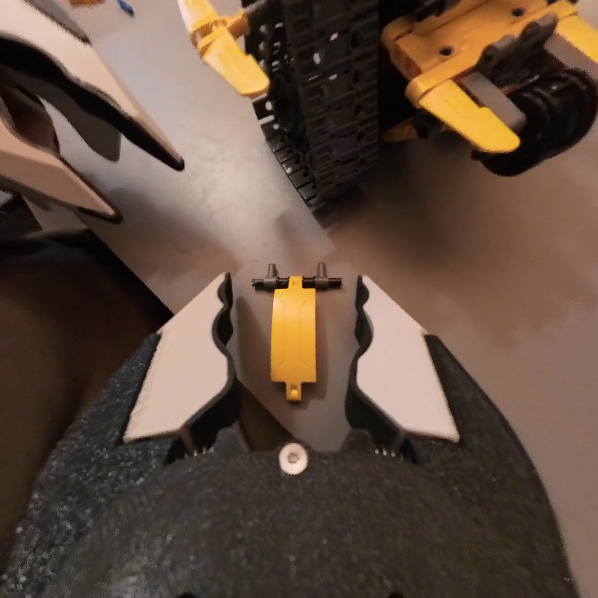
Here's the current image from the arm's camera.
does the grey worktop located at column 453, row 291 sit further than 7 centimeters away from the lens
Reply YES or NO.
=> YES.
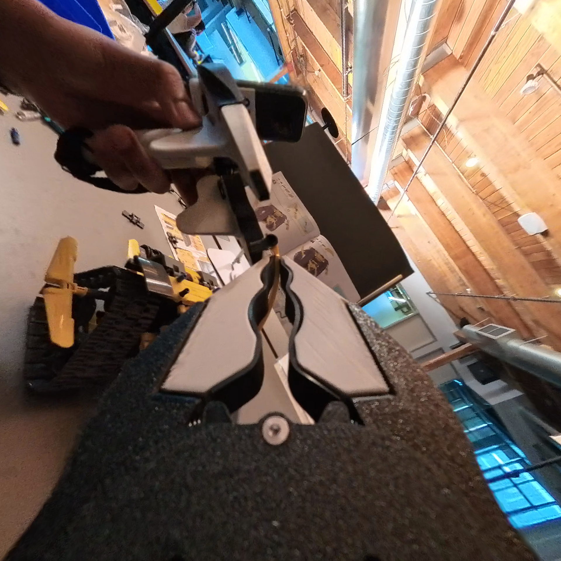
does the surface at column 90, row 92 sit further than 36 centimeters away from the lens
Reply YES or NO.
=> NO.
